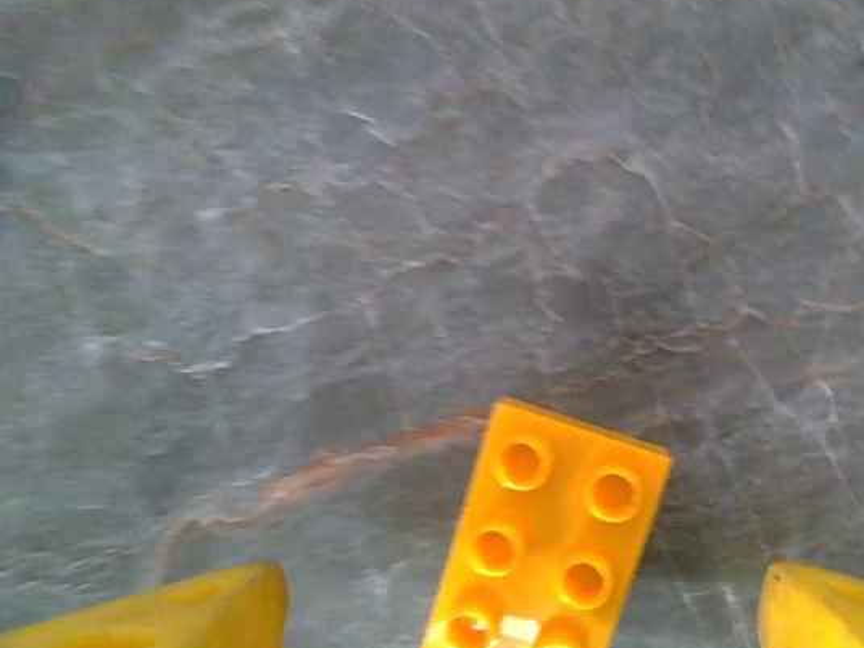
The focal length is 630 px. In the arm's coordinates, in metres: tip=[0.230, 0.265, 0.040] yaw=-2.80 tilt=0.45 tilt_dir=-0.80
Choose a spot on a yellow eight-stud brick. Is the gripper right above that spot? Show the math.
Yellow eight-stud brick: at (545, 587)
Spot straight below the gripper: (542, 556)
Gap right in the image ≈ 0.001 m
Gap up in the image ≈ -0.007 m
Image right, in the arm's axes = (cos(yaw), sin(yaw)) = (cos(-2.80), sin(-2.80)) = (-0.942, -0.335)
Image up, in the arm's axes = (-sin(yaw), cos(yaw)) = (0.335, -0.942)
Move = gap right * image right + gap up * image up = 0.001 * (-0.942, -0.335) + (-0.007) * (0.335, -0.942) = (-0.003, 0.006) m
Target = tip + move = (0.230, 0.265) + (-0.003, 0.006) = (0.227, 0.271) m
Length of the move = sqrt((-0.003)^2 + 0.006^2) = 0.007 m
Lined up (within 0.02 m)? 0.007 < 0.02, so yes
